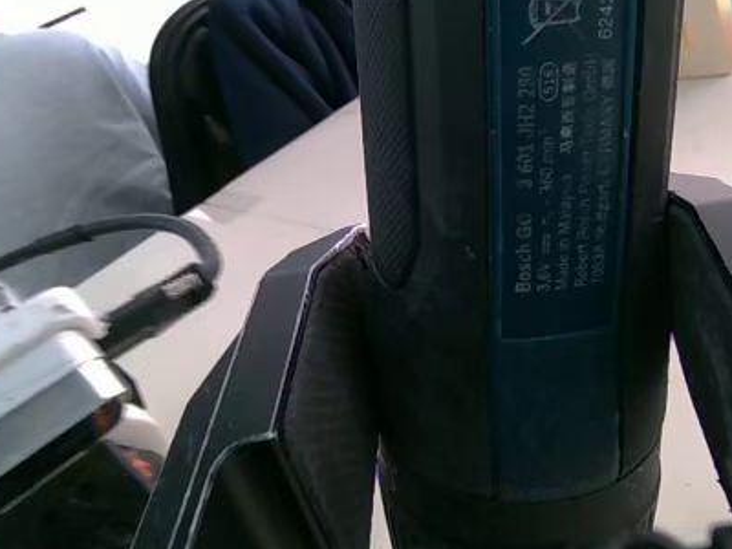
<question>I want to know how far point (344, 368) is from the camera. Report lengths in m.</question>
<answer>0.080</answer>
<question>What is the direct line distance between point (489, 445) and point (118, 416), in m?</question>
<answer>0.082</answer>
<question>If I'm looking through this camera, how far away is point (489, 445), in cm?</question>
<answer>8.1</answer>
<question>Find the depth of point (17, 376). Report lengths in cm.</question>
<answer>12.9</answer>
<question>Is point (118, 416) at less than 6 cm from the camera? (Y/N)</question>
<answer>N</answer>
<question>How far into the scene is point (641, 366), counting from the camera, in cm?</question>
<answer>7.8</answer>
